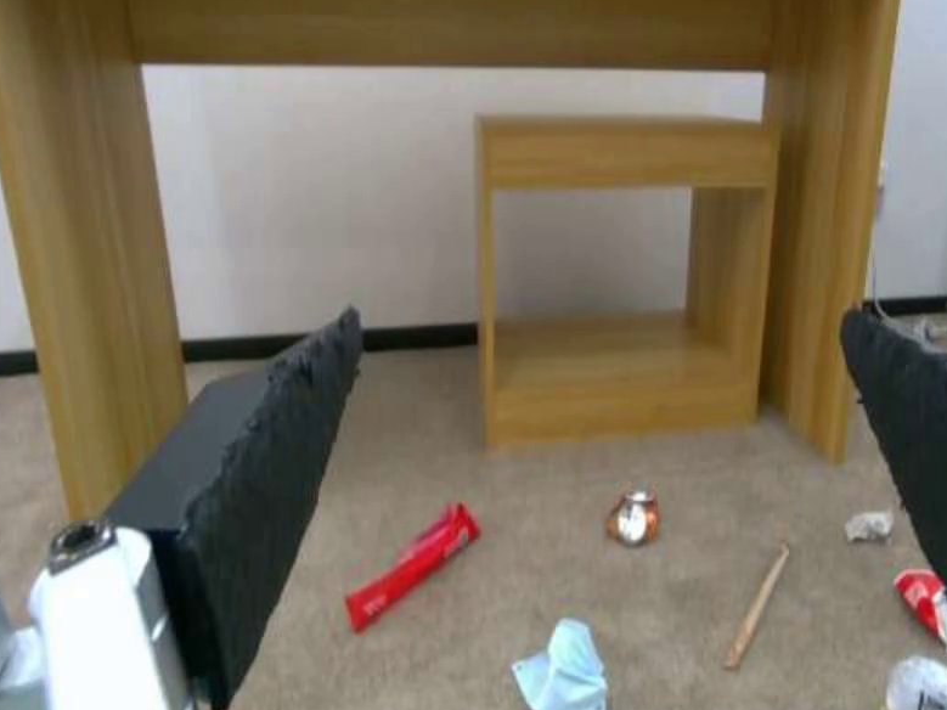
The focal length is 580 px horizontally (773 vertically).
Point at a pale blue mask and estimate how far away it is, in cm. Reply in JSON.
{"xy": [562, 680], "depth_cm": 67.5}
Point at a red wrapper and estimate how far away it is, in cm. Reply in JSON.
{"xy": [456, 528], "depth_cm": 90.7}
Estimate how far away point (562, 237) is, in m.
1.61
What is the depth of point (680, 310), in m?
1.62
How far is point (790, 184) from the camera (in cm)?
123.2
